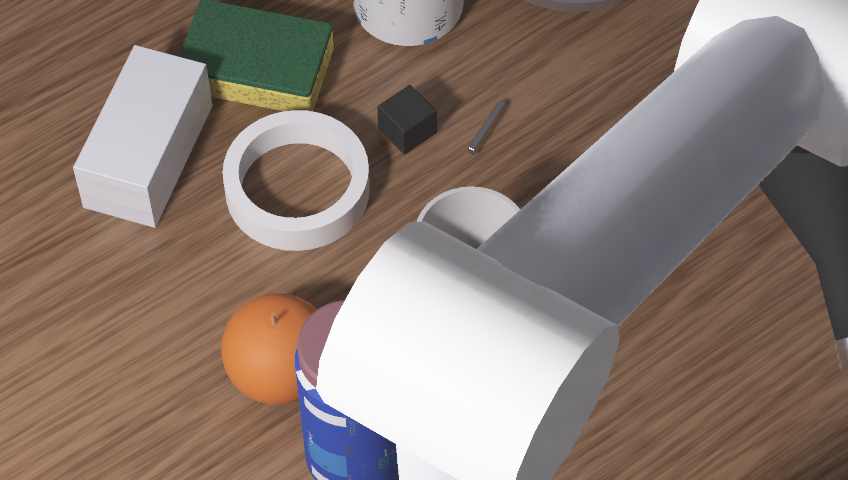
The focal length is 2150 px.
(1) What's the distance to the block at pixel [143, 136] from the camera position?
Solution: approx. 4.6 feet
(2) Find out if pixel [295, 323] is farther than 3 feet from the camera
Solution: yes
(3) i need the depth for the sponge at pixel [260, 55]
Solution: approx. 4.8 feet
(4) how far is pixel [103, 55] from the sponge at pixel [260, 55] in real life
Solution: approx. 0.4 feet
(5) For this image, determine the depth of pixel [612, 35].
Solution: approx. 5.0 feet
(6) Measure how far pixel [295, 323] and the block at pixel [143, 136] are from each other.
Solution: approx. 0.6 feet
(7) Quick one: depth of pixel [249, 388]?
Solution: approx. 4.4 feet
